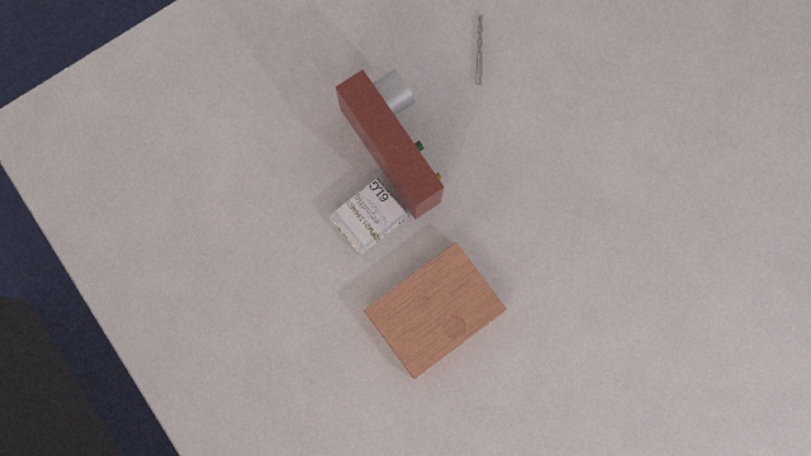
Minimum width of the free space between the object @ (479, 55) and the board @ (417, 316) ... 16.3 cm
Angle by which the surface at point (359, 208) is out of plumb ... 90°
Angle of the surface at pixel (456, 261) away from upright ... 90°
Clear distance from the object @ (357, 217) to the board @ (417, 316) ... 4.6 cm
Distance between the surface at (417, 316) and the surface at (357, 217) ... 11.2 cm
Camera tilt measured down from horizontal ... 81°
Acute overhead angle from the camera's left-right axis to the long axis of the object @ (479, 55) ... 88°
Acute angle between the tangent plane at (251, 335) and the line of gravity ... 90°
